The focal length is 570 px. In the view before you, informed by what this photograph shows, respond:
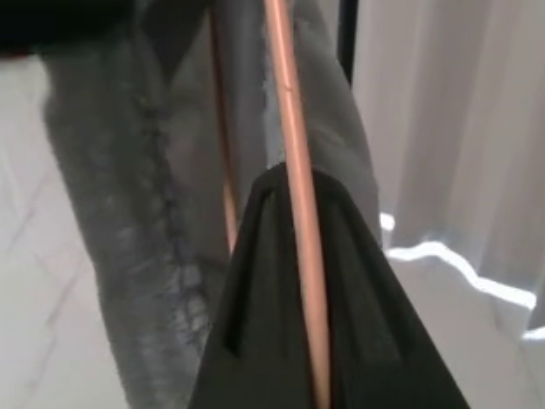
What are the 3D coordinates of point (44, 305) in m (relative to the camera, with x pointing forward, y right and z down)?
(1.443, -0.594, 0.262)

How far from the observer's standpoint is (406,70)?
1346 millimetres

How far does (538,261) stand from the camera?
4.452ft

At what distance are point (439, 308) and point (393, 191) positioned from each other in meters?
0.33

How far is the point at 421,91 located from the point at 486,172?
0.24 m

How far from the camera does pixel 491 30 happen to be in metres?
1.17

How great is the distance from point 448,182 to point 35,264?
3.728 feet

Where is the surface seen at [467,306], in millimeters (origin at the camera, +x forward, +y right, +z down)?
(1438, 490, 257)

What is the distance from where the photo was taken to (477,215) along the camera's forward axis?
143.3cm

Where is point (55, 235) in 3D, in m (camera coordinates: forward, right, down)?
(1.652, -0.648, 0.091)

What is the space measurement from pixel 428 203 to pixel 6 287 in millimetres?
1153

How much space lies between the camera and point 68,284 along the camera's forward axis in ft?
4.95

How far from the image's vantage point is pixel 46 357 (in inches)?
52.00

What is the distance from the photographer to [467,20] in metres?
1.20

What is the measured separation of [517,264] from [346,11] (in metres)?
1.00

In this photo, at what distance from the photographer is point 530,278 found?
1.39 m

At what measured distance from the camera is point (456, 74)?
4.199ft
